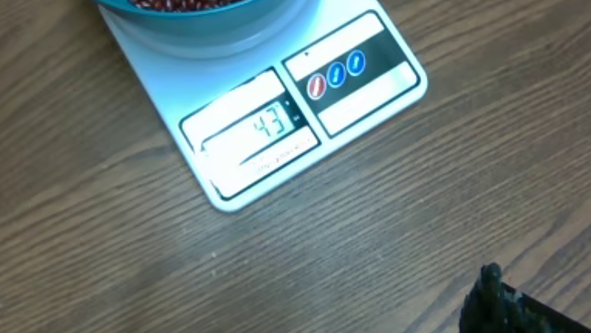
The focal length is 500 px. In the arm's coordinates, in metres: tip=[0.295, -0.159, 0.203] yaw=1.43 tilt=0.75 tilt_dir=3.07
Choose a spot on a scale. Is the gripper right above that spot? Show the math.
Scale: at (271, 92)
Where the gripper would land: (248, 283)
Gap right in the image ≈ 0.014 m
Gap up in the image ≈ 0.112 m
Image right, in the arm's axes = (cos(yaw), sin(yaw)) = (cos(1.43), sin(1.43)) = (0.140, 0.990)
Image up, in the arm's axes = (-sin(yaw), cos(yaw)) = (-0.990, 0.140)
Move = gap right × image right + gap up × image up = 0.014 × (0.140, 0.990) + 0.112 × (-0.990, 0.140) = (-0.109, 0.030) m
Target = tip + move = (0.295, -0.159) + (-0.109, 0.030) = (0.186, -0.129) m
Distance to move = √((-0.109)² + 0.030²) = 0.113 m
Lined up (within 0.02 m)? 0.113 ≥ 0.02, so no
